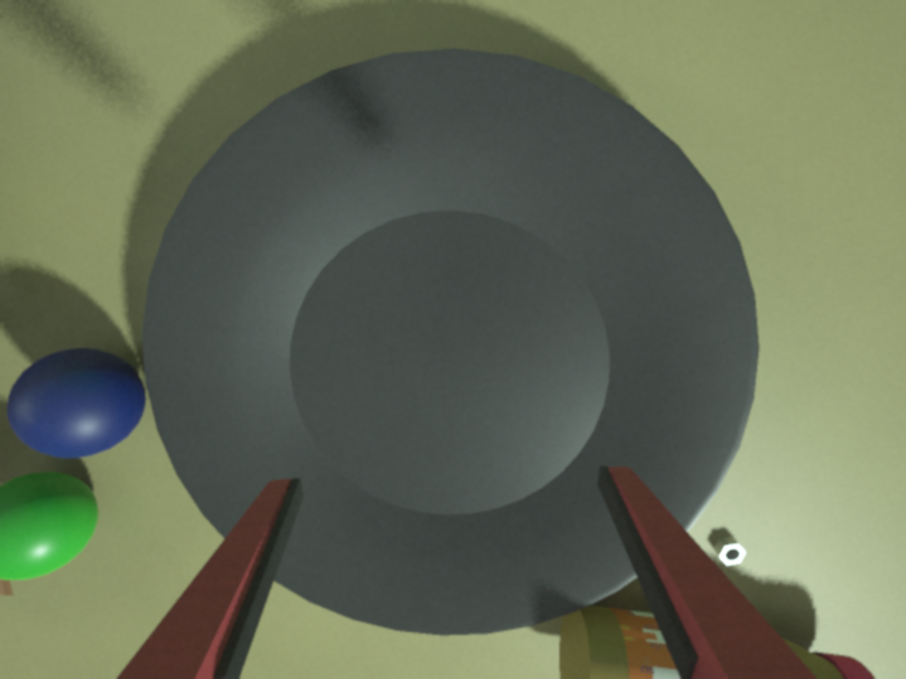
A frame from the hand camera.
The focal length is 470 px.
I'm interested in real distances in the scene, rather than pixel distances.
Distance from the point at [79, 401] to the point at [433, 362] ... 0.121 metres
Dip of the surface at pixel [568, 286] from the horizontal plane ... 0 deg
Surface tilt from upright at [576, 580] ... 70 deg
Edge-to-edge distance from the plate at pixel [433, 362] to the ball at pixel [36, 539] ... 0.044 metres
